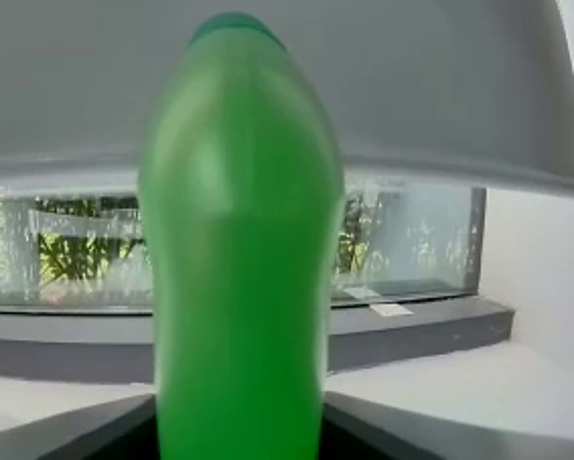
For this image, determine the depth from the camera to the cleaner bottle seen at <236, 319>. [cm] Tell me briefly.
It's roughly 6.1 cm from the lens.
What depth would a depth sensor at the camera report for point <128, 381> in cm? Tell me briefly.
23.9 cm from the camera.
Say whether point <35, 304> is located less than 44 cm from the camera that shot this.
yes
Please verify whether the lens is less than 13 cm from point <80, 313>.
no
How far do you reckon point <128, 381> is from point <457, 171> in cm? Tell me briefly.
They're about 32.4 cm apart.
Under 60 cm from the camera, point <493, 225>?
yes
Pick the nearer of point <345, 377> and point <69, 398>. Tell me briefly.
point <69, 398>
